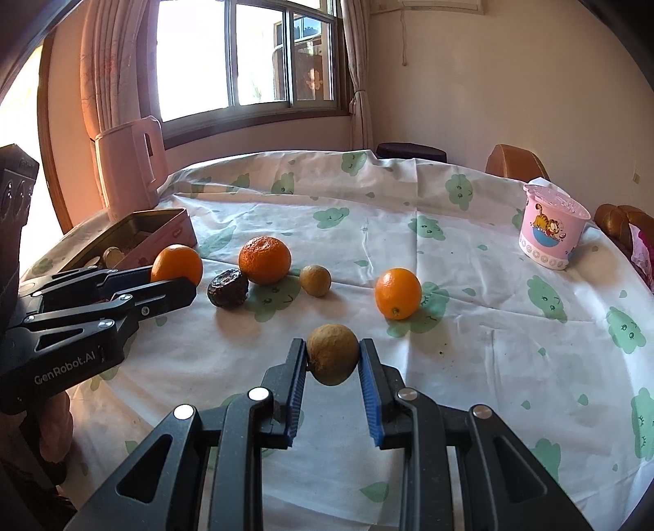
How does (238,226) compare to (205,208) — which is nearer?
(238,226)

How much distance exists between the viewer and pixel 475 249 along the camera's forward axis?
25.6 cm

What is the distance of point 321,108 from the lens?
1751 millimetres

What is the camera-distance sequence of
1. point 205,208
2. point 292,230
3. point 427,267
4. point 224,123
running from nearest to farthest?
point 427,267, point 292,230, point 205,208, point 224,123

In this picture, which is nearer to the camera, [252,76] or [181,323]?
[181,323]

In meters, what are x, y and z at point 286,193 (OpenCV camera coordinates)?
(-0.073, -0.148, 0.402)

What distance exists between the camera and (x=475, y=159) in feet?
5.975

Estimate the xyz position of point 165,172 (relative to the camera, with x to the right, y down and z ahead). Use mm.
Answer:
(-343, -228, 407)

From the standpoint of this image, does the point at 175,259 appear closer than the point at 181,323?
Yes

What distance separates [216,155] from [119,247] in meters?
1.178

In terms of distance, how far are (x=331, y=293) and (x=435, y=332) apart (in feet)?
0.294

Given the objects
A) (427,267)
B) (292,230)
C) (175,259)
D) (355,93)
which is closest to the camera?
(175,259)

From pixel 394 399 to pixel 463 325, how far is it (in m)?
0.127

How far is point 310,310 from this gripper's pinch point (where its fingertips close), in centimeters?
6.8

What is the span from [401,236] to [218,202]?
1.019 ft

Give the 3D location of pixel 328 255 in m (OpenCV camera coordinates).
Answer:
(-0.002, -0.026, 0.253)

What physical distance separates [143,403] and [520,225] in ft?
1.589

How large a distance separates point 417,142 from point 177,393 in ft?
8.403

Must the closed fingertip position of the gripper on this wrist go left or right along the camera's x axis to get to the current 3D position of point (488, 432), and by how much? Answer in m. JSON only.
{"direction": "right", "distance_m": 0.046}

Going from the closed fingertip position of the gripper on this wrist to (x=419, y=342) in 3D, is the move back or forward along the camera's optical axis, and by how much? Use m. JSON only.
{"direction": "forward", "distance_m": 0.035}

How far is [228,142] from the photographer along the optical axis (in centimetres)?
122.6

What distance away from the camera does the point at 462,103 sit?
1586 millimetres

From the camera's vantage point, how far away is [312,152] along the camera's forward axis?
0.405 meters

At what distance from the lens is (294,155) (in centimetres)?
41.0

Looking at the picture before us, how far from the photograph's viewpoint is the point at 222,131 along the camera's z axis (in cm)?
116.4

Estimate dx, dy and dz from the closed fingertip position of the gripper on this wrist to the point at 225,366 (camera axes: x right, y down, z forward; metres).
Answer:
(-0.072, 0.021, 0.025)

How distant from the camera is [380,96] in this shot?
1952mm
